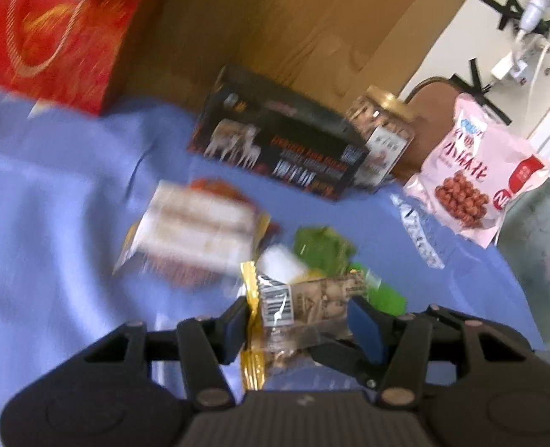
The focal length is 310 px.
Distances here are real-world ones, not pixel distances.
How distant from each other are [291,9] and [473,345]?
0.442m

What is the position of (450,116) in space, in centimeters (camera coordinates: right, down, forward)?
(31.9, -20.1, 48.8)

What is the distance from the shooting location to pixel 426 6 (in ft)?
1.167

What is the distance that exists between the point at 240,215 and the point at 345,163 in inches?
7.16

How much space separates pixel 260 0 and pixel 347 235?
334mm

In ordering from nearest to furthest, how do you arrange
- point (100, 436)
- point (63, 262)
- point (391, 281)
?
point (100, 436) < point (63, 262) < point (391, 281)

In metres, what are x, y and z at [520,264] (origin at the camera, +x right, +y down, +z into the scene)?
(0.576, 0.095, 0.567)

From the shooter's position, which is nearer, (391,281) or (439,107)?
(391,281)

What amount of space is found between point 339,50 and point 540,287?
648mm

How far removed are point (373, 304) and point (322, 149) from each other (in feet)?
0.605

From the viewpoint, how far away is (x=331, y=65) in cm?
43.1

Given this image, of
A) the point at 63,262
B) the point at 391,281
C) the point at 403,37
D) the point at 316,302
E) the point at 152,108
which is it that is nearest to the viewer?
the point at 316,302

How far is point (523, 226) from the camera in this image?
1.910 feet

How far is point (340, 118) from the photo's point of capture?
0.441m

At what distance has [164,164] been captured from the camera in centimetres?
29.1

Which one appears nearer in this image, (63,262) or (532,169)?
(63,262)

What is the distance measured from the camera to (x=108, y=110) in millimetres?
323

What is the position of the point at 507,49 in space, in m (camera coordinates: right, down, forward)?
(0.437, -0.344, 0.406)

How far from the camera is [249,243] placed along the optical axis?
0.222 metres

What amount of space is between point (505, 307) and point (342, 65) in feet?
1.561

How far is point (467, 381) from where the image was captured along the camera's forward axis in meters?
0.057

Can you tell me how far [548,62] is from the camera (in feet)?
1.380
